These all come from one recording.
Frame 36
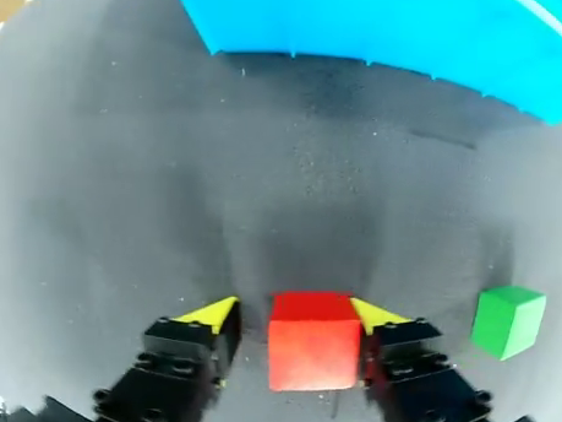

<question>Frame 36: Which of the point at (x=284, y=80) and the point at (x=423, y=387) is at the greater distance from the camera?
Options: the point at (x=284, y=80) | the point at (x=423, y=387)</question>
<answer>the point at (x=284, y=80)</answer>
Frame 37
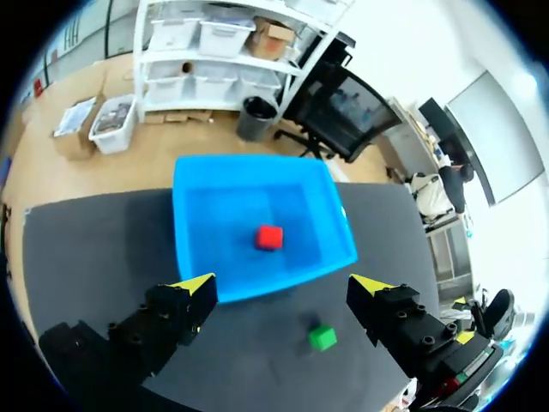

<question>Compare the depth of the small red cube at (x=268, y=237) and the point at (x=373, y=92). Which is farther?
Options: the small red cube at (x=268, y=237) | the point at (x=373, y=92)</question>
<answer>the point at (x=373, y=92)</answer>
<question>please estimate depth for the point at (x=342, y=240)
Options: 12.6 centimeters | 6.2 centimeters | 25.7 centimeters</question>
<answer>25.7 centimeters</answer>
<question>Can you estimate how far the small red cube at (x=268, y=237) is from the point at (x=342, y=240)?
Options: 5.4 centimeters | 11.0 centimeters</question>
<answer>11.0 centimeters</answer>
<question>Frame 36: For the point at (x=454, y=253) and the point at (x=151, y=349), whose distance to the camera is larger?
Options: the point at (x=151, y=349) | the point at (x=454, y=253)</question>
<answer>the point at (x=454, y=253)</answer>
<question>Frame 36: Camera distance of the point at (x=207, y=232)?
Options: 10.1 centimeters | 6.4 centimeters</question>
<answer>10.1 centimeters</answer>
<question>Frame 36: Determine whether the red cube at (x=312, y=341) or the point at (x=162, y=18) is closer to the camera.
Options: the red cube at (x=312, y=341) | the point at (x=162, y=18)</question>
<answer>the red cube at (x=312, y=341)</answer>
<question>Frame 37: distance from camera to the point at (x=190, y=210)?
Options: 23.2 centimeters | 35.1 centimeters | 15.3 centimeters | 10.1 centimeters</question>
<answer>23.2 centimeters</answer>
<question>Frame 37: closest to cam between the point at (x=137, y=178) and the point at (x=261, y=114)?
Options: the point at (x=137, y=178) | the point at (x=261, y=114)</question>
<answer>the point at (x=137, y=178)</answer>
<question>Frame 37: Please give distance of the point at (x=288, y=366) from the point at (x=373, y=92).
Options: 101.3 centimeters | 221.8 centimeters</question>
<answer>101.3 centimeters</answer>
